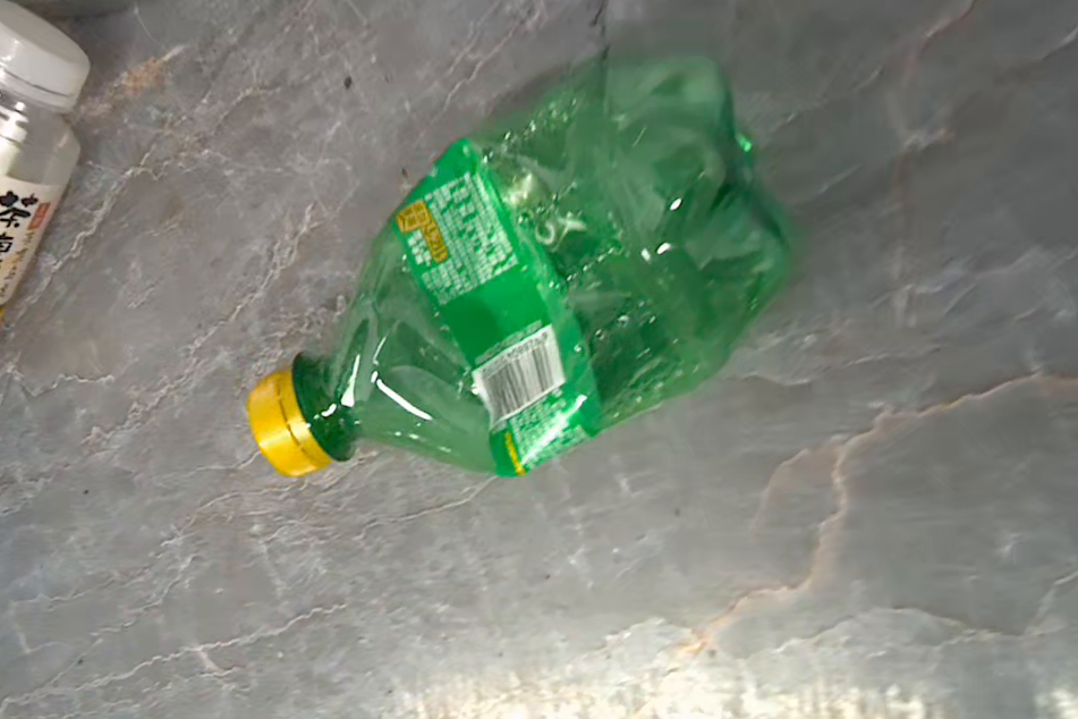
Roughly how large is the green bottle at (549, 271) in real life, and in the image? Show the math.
Real size ≈ 14.5 cm
Opposite edges: (251, 424), (754, 167)
Size in the image = sqrt((754 - 251)^2 + (424 - 167)^2) = 565 px
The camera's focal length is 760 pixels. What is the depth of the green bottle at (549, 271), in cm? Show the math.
Depth = focal length * real size / size in the image = 760 * 14.5 / 565 = 19.5 cm
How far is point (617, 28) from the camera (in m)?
0.222
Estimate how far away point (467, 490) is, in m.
0.247
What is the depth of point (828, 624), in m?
0.207
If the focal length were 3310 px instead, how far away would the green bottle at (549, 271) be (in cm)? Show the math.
Depth = focal length * real size / size in the image = 3310 * 14.5 / 565 = 84.9 cm
